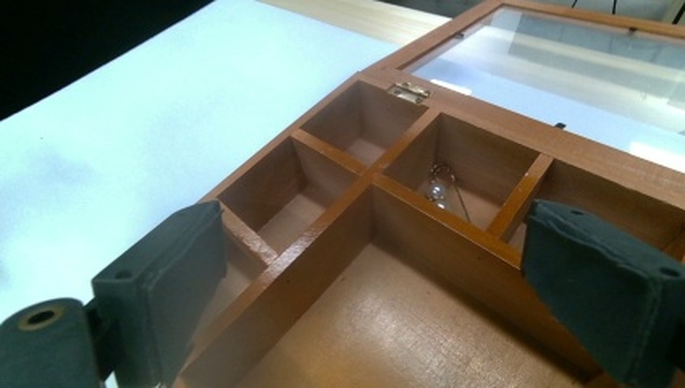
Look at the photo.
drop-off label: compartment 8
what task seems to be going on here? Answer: the gripper seems to be reaching over an open wooden box, maybe to pick up or put away some jewelry.
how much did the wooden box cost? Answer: can't tell from the photo
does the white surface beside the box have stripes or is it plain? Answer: it's plain
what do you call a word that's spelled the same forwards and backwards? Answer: it's called a palindrome, like "level".
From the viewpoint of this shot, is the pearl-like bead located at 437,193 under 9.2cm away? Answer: No
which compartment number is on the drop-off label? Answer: compartment 8
